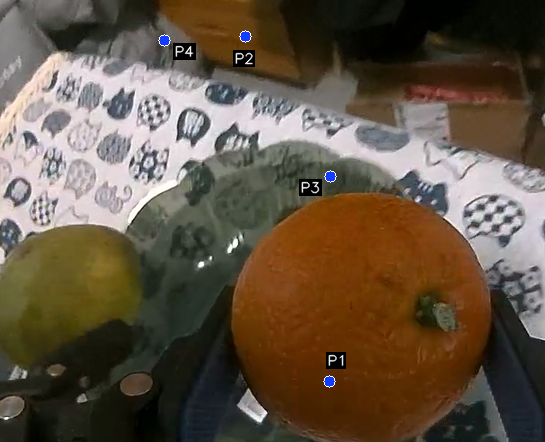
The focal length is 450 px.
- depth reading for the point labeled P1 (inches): 3.4
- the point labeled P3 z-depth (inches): 12.5
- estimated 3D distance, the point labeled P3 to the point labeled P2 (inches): 23.0
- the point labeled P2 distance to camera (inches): 31.6
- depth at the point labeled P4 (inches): 34.2
